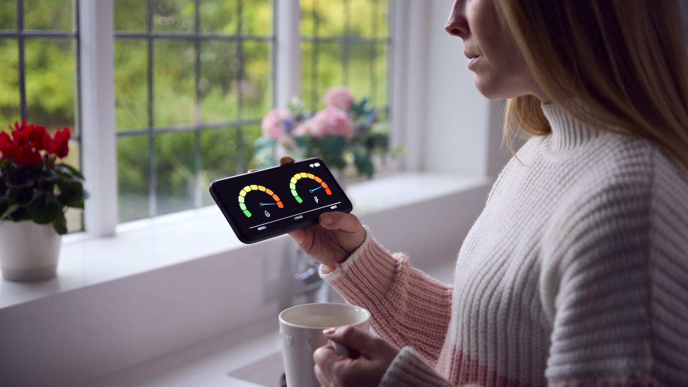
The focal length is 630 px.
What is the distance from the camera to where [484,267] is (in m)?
0.72

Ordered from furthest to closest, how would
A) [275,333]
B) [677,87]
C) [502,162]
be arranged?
1. [502,162]
2. [275,333]
3. [677,87]

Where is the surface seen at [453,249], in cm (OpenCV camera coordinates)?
(37, 19, 210)

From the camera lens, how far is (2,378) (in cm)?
98

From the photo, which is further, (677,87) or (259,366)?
(259,366)

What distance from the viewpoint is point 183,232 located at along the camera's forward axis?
150 cm

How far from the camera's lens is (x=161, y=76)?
1.55 meters

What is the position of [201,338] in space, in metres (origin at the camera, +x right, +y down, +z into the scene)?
(-0.29, 0.30, 1.29)

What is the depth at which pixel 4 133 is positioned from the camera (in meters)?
1.06

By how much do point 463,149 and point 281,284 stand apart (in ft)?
3.78

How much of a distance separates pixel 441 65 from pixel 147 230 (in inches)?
52.2

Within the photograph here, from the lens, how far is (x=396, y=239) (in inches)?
72.4

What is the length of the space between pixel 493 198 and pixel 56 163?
86cm

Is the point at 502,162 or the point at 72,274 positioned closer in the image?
the point at 72,274

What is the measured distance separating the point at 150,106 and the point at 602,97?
3.79ft

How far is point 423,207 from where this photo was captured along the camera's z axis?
76.8 inches

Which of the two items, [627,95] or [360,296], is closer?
[627,95]

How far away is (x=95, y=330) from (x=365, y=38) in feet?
4.86

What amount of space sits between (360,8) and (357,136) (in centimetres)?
56

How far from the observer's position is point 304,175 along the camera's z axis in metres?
0.96

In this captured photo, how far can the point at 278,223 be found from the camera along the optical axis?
2.86ft

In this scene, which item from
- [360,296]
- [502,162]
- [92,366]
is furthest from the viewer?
[502,162]

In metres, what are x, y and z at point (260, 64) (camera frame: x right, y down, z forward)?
(-0.24, -0.38, 1.83)
